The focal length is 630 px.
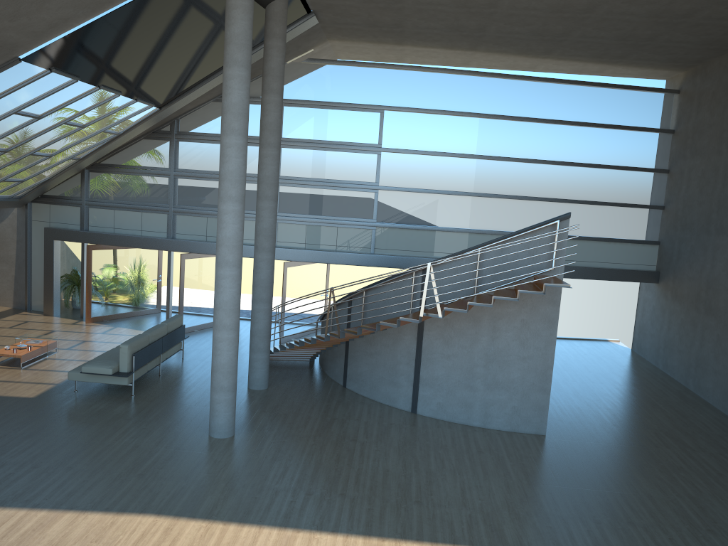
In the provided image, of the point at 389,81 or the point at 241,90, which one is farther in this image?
the point at 389,81

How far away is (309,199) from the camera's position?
49.6 feet

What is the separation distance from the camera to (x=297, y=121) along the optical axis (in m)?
14.9

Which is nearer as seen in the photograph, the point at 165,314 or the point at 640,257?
the point at 640,257

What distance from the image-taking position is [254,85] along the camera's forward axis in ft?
48.8

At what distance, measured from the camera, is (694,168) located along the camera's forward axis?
14241 mm

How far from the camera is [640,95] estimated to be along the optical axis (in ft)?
50.4

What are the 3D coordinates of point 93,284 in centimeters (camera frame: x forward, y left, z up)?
(1576, 676, -28)

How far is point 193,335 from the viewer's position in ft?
50.1

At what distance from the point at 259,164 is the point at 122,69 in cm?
277

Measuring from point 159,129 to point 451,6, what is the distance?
7782 mm

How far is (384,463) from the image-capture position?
8796mm

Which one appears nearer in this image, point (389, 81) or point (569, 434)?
point (569, 434)

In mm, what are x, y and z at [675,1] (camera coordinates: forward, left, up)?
(10144, -5016, 4375)

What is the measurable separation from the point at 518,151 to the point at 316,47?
5.37 metres

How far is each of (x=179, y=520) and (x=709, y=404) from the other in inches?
418

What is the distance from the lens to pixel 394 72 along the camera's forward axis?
14.7m

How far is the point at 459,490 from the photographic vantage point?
26.7 feet

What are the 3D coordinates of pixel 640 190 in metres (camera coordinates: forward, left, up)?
(15.65, -6.88, 2.04)

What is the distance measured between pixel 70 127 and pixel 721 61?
1347 cm

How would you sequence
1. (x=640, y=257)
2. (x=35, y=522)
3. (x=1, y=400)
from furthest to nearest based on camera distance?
1. (x=640, y=257)
2. (x=1, y=400)
3. (x=35, y=522)

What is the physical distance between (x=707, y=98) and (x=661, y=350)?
587 centimetres

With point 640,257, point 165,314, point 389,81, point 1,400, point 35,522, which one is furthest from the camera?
point 165,314
